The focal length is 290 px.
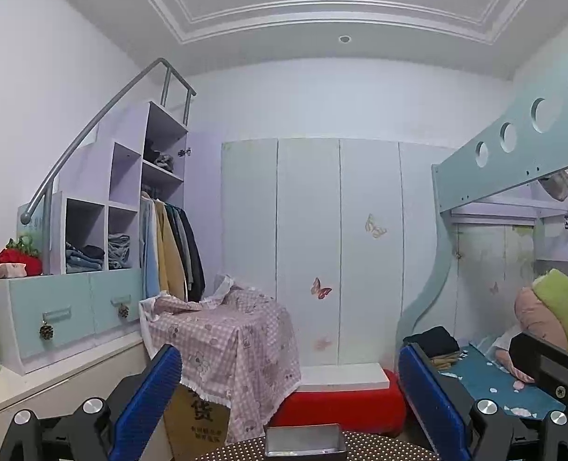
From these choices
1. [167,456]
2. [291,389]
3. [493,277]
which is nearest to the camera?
[167,456]

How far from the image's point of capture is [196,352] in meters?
1.031

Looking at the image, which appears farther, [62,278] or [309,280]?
[309,280]

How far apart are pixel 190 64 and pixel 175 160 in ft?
2.877

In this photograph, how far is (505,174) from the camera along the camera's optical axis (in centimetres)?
88.9

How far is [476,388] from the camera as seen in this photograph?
1019 mm

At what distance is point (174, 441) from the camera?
1.045 m

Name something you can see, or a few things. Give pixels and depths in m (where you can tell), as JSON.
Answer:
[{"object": "open hanging rail", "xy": [151, 190]}, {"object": "cardboard box", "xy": [196, 426], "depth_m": 1.034}]

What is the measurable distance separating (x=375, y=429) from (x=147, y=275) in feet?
4.877

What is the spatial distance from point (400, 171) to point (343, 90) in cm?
72.6

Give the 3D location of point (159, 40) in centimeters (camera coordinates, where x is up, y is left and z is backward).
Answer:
(137.0, 86.7, -156.3)

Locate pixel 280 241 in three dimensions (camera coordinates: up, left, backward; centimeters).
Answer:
(-6.8, 2.5, -180.6)

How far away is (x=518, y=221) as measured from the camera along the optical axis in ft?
5.129

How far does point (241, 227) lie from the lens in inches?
72.42

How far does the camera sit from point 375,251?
173.0 cm

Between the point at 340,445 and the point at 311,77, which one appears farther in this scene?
the point at 311,77

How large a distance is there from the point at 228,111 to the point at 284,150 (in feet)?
1.790

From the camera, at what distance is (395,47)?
176.3cm
